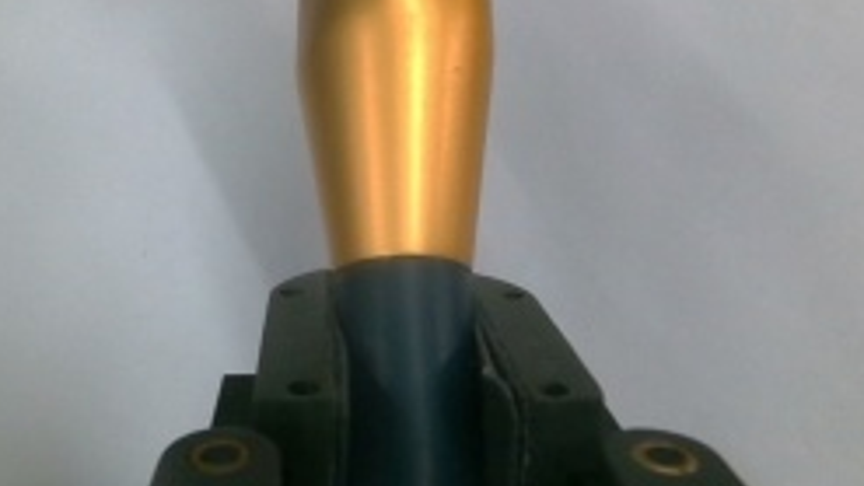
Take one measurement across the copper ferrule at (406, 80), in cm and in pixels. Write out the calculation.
Actual size ~ 2.0 cm
Opposite edges: (302, 80), (487, 80)
Apparent size = 487 - 302 = 185 px
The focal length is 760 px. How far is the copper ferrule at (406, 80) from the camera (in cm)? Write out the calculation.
Depth = focal length * actual size / apparent size = 760 * 2.0 / 185 = 8.2 cm
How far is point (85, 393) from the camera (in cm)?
15.7
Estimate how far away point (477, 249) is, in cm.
16.5
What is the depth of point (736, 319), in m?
0.157
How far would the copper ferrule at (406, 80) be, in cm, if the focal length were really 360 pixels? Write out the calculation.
Depth = focal length * actual size / apparent size = 360 * 2.0 / 185 = 3.9 cm
